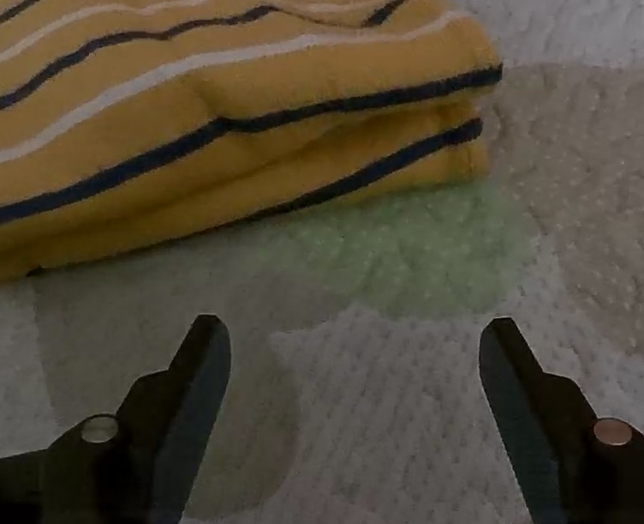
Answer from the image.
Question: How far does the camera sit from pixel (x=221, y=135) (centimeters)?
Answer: 14.6 cm.

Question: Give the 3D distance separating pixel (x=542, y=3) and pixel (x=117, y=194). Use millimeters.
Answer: 198 mm.

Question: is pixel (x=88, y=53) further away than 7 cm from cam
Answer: Yes.

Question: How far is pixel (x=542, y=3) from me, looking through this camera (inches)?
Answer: 8.1 in.

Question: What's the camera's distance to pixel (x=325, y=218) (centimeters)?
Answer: 17.8 cm.

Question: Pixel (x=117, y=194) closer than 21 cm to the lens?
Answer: Yes.

